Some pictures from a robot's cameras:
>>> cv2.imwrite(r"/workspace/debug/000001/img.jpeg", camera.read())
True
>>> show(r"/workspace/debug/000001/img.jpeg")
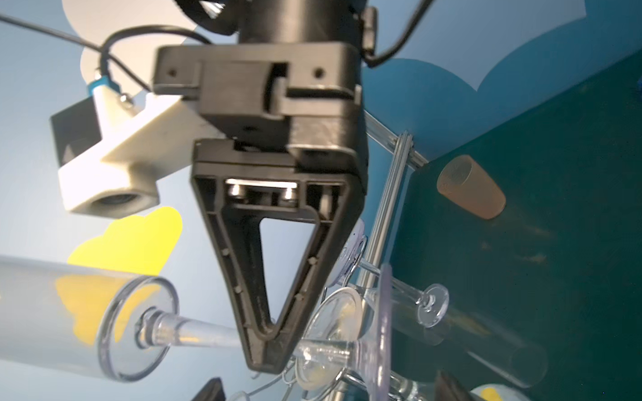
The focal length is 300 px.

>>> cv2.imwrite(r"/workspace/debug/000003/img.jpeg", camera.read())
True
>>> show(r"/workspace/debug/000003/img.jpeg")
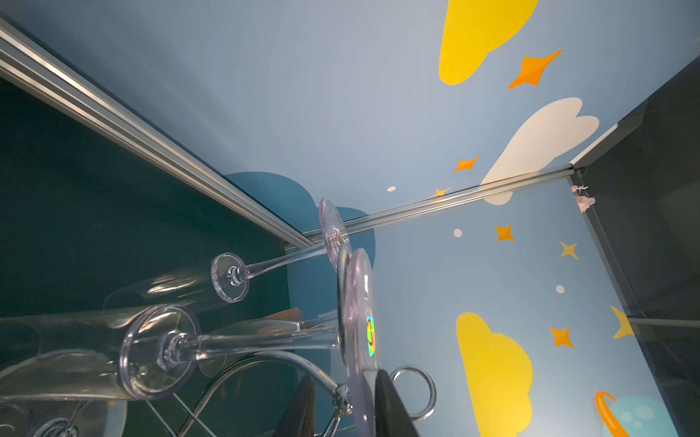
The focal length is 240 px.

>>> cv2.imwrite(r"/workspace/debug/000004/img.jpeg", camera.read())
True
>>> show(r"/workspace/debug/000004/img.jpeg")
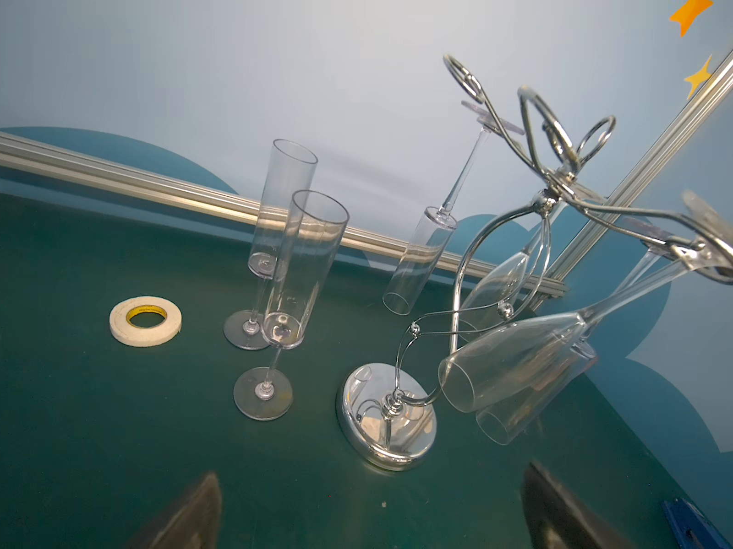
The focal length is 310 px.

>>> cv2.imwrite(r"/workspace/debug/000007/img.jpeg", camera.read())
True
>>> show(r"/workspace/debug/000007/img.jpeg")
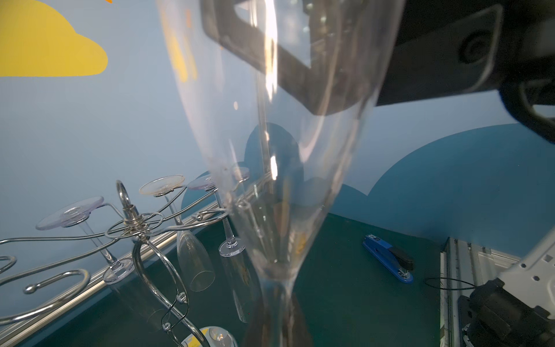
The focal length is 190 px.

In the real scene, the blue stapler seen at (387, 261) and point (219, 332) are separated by 0.45 meters, point to point.
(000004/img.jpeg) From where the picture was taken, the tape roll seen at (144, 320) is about 0.38 meters away.
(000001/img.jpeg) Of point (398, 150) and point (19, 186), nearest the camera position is point (19, 186).
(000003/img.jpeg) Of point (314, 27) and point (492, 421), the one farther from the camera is point (492, 421).
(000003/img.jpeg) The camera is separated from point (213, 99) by 0.33 meters.
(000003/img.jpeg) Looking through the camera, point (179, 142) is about 0.40 meters away.
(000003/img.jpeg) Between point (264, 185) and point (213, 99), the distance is 0.24 meters.
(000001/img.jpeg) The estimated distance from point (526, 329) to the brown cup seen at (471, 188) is 0.22 meters.
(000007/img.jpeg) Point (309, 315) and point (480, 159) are 0.56 meters apart.
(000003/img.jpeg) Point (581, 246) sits 0.71 meters from the camera.
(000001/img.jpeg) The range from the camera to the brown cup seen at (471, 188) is 0.54 meters.
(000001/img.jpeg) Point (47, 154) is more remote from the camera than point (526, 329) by 0.10 meters.
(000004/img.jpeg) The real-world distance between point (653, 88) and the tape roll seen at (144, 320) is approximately 0.96 meters.
